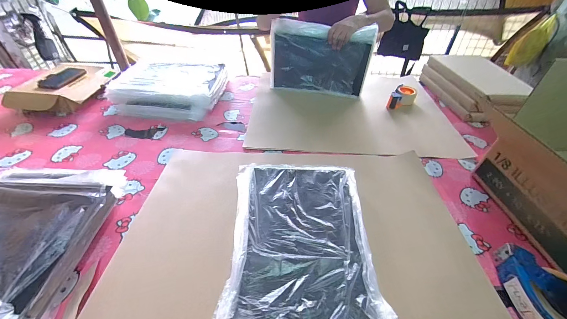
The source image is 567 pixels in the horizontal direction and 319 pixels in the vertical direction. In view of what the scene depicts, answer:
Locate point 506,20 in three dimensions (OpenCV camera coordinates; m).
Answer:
(1.576, -0.980, 1.716)

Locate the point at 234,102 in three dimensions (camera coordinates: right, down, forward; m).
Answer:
(-0.211, -0.247, 1.041)

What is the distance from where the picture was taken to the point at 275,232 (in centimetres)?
53.0

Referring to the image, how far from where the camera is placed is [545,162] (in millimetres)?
548

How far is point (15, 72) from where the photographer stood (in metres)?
1.167

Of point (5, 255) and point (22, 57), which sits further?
point (22, 57)

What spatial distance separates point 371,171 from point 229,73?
1.453 metres

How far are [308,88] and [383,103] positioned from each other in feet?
1.115

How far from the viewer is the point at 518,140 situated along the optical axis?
61.6 centimetres

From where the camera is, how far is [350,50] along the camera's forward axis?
38.33 inches

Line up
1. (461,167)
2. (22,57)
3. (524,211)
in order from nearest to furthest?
(524,211) → (461,167) → (22,57)

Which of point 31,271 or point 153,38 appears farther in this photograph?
point 153,38

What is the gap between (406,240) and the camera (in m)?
0.583

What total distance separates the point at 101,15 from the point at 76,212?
127.3cm

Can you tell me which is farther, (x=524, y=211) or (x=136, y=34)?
(x=136, y=34)

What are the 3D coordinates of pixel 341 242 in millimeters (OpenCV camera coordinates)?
(122, 176, 513)

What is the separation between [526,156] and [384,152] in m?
0.338

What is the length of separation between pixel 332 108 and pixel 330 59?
200mm

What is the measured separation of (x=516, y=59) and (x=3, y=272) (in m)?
2.979

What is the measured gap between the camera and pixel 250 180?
0.640 metres

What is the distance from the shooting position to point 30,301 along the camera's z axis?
39.2cm

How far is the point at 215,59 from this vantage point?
178.5 centimetres

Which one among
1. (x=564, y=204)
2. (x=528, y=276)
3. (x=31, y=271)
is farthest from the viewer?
(x=564, y=204)
